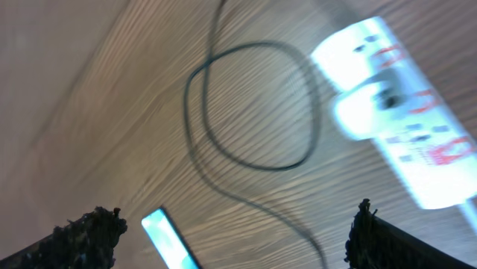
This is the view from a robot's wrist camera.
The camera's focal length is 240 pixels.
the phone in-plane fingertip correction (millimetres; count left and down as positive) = [124, 312]
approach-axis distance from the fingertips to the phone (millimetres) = 254
